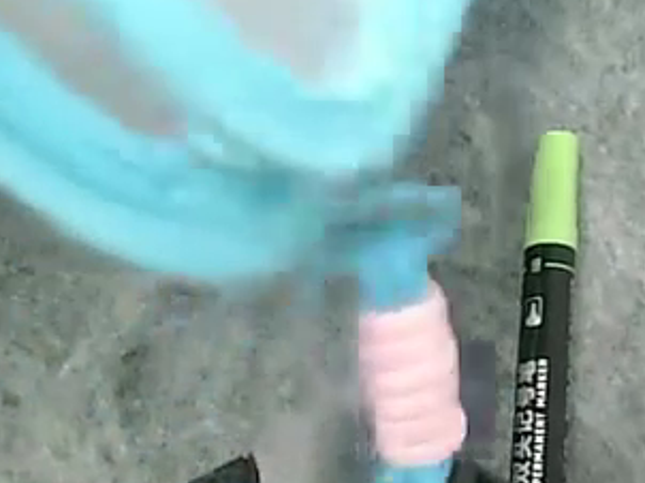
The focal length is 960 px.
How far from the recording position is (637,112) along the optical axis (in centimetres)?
21.6

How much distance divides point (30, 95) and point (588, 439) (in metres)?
0.12

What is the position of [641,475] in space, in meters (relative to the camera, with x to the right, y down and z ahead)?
(0.063, 0.046, 0.186)

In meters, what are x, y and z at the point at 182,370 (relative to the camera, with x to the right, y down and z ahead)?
(-0.026, 0.024, 0.179)

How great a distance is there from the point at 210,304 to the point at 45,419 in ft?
0.12

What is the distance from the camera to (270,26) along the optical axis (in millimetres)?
206

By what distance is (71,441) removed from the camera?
17.2 centimetres

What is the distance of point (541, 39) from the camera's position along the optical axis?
21.9cm

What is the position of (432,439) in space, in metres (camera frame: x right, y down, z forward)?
(0.018, 0.032, 0.152)

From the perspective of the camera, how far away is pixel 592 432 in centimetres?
18.8

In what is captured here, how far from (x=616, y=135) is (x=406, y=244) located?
0.07m

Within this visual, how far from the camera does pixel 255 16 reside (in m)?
0.21

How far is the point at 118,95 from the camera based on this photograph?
18.9cm

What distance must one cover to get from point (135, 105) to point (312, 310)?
0.05m

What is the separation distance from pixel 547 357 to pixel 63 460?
94 mm

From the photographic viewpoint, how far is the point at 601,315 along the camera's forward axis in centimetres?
19.7

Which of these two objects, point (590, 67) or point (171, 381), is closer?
point (171, 381)

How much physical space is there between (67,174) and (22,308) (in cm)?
4.8

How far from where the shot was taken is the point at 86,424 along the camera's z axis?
173 mm

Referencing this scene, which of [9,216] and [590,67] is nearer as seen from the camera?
[9,216]
